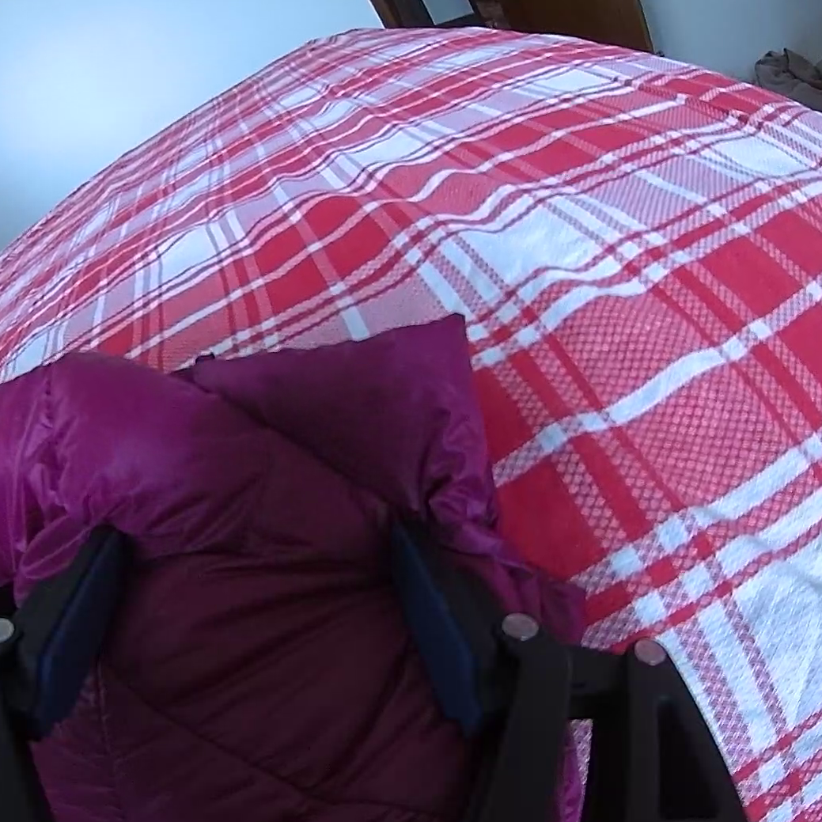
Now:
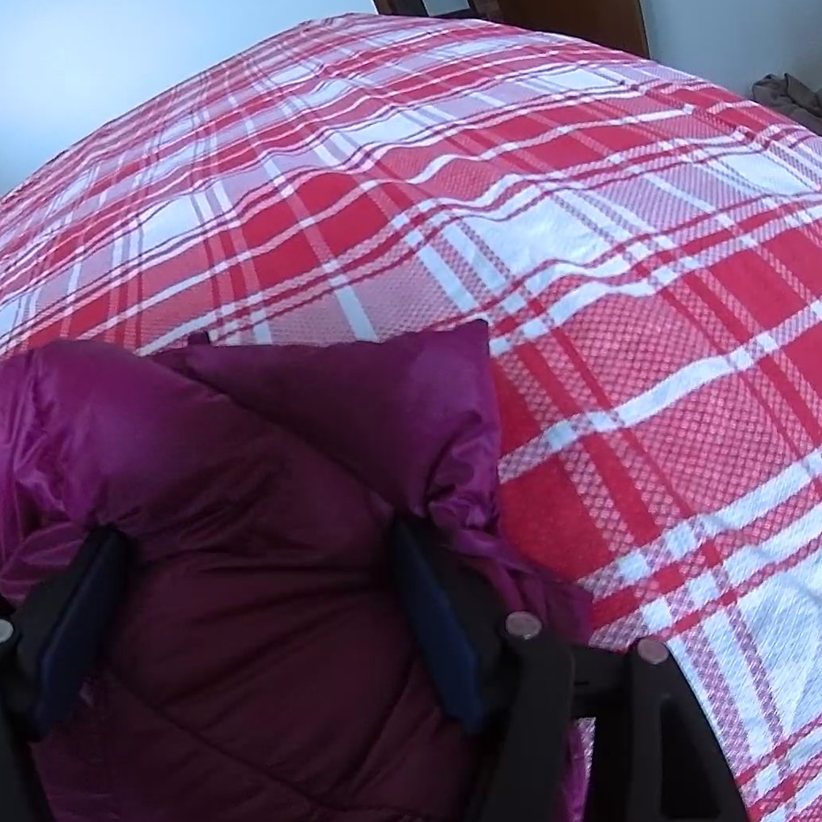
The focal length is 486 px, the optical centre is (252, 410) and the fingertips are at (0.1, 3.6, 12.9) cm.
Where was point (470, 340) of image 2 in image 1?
[449, 331]
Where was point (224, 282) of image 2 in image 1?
[239, 309]
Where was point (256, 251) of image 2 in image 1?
[268, 278]
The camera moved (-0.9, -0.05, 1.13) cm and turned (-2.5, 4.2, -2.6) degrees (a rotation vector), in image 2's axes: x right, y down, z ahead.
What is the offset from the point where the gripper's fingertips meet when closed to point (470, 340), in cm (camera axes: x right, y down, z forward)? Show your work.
Same point in image 1: (449, 331)
Lens distortion: large, but it has little effect on this depth
Corrected for the turn = (449, 331) rotated by (2.5, -4.2, 2.6) degrees = (414, 320)
Disparity in x = 414 - 470 = -56 px
Pixels from centre = 414 - 252 = 162 px
Depth = (focal length · move right - pixels from centre · move ahead) / disparity = (486 · (-0.9) - 162 · 1.13) / (-56) = (-437.4 - 183.06) / (-56) = -620.46 / (-56) = 11.1 cm
Right of the camera ≈ 5.4 cm
Down from the camera ≈ -1.7 cm
From the fingertips = (right, down, depth) - fingertips = (5.4, -1.7, 11.1) - (0.1, 3.6, 12.9) = (5.3, -5.3, -1.8) cm
Would closing now pinch that exact spot? no
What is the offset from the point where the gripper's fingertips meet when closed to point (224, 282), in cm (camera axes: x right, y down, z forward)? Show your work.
Same point in image 1: (239, 309)
Lens distortion: small
Corrected for the turn = (239, 309) rotated by (2.5, -4.2, 2.6) degrees = (208, 285)
Disparity in x = 208 - 224 = -16 px
Pixels from centre = 208 - 252 = -44 px
Depth = (focal length · move right - pixels from centre · move ahead) / disparity = (486 · (-0.9) - (-44) · 1.13) / (-16) = (-437.4 - (-49.72)) / (-16) = -387.68 / (-16) = 24.2 cm
Right of the camera ≈ -1.4 cm
Down from the camera ≈ -6.6 cm
From the fingertips = (right, down, depth) - fingertips = (-1.4, -6.6, 24.2) - (0.1, 3.6, 12.9) = (-1.5, -10.2, 11.3) cm
Would closing now pinch that exact spot? no
